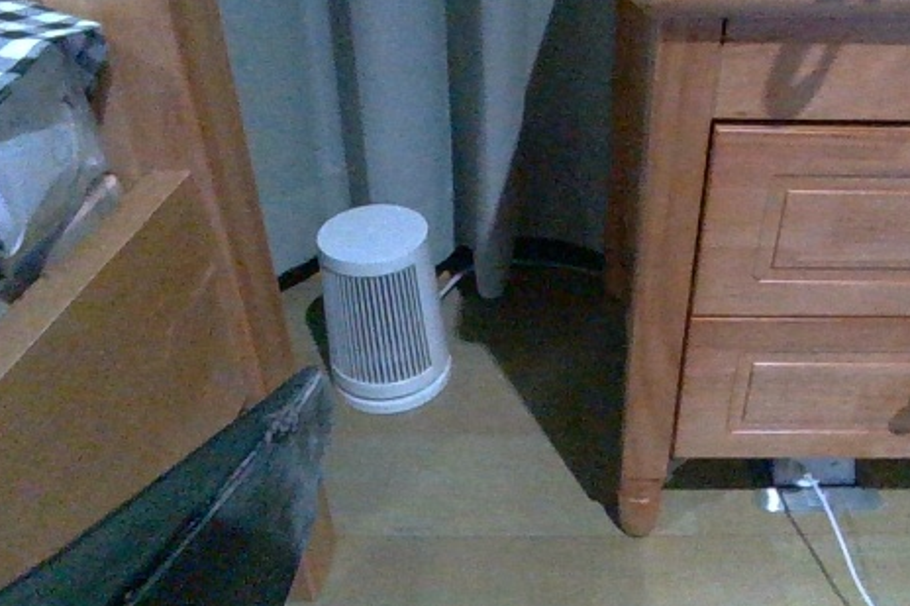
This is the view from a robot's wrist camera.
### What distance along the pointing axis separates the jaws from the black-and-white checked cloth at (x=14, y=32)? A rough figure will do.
About 0.27 m.

